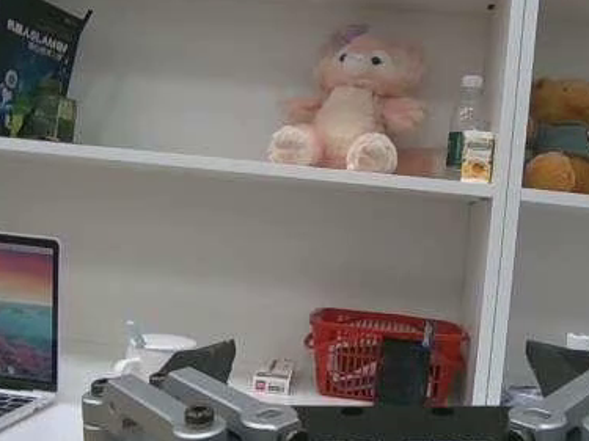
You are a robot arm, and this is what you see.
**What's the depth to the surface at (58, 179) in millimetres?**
Approximately 1201 mm

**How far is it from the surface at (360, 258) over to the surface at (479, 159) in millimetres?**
Approximately 317 mm

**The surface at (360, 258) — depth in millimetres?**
Approximately 1116 mm

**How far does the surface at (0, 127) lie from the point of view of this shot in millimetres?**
Approximately 1063 mm

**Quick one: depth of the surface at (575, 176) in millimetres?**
Approximately 937 mm

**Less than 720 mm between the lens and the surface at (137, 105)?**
No

